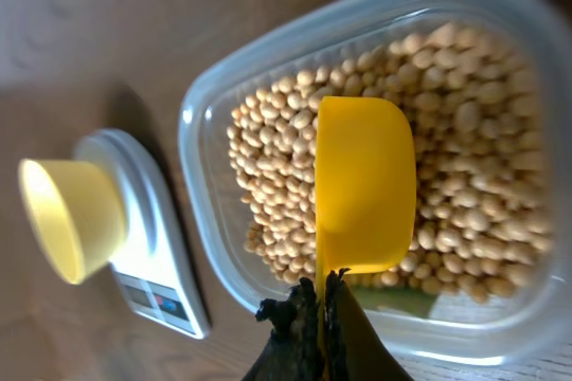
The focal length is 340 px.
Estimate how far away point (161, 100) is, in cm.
30.3
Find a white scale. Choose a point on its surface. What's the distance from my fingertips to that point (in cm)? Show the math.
Where the fingertips would meet: at (310, 314), depth: about 9.5 cm
White scale: at (150, 262), depth: about 34.3 cm
Ahead = object depth - fingertip depth = 34.3 - 9.5 = 24.8 cm
Right of the fingertips: about -16.0 cm
Down from the fingertips: about 4.0 cm
Straight-line distance = sqrt(ahead^2 + right^2 + down^2) = sqrt(24.8^2 + (-16.0)^2 + 4.0^2) = 29.8 cm
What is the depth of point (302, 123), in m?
0.15
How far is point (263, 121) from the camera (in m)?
0.17
